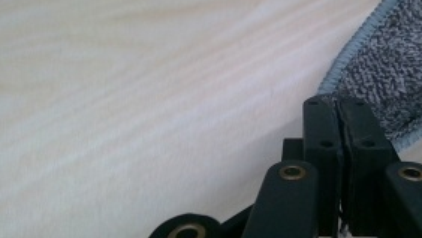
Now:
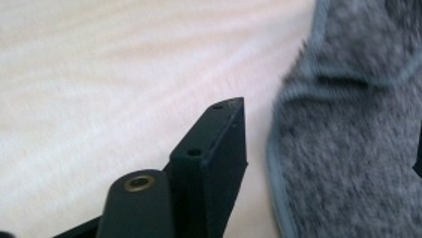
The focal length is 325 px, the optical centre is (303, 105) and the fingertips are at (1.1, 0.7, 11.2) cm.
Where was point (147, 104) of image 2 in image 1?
[154, 64]
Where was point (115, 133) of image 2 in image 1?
[119, 94]
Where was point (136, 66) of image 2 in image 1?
[143, 29]
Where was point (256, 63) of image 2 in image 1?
[269, 26]
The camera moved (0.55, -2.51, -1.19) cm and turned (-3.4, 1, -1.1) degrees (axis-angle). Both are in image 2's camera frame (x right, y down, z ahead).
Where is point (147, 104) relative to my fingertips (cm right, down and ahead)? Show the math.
Same point in image 1: (154, 64)
Lens distortion: small
With the camera's turn undone = (154, 64) rotated by (3.4, -1, 1.1) degrees = (147, 41)
Shift in y = 41 - 104 = -63 px
Pixels from centre = 41 - 105 = -64 px
Depth = (focal length × move down - pixels from centre × move ahead) / shift = (325 × (-2.51) - (-64) × (-1.19)) / (-63) = (-815.75 - 76.16) / (-63) = -891.91 / (-63) = 14.2 cm
Right of the camera = (x - centre x) × depth / focal length = (147 - 303) × 14.2 / 325 = -6.8 cm
Down from the camera = (y - centre y) × depth / focal length = (104 - 105) × 14.2 / 325 = 0.0 cm
From the fingertips = (right, down, depth) - fingertips = (-6.8, 0.0, 14.2) - (1.1, 0.7, 11.2) = (-7.9, -0.7, 3.0) cm
Between the fingers? no
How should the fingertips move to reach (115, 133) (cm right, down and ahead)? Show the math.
Same point in image 1: (119, 94)
Lens distortion: small
With the camera's turn undone = (119, 94) rotated by (3.4, -1, 1.1) degrees = (111, 71)
Shift in y = 71 - 133 = -62 px
Pixels from centre = 71 - 105 = -34 px
Depth = (focal length × move down - pixels from centre × move ahead) / shift = (325 × (-2.51) - (-34) × (-1.19)) / (-62) = (-815.75 - 40.46) / (-62) = -856.21 / (-62) = 13.8 cm
Right of the camera = (x - centre x) × depth / focal length = (115 - 303) × 13.8 / 325 = -8.0 cm
Down from the camera = (y - centre y) × depth / focal length = (133 - 105) × 13.8 / 325 = 1.2 cm
From the fingertips = (right, down, depth) - fingertips = (-8.0, 1.2, 13.8) - (1.1, 0.7, 11.2) = (-9.1, 0.5, 2.6) cm
Between the fingers? no
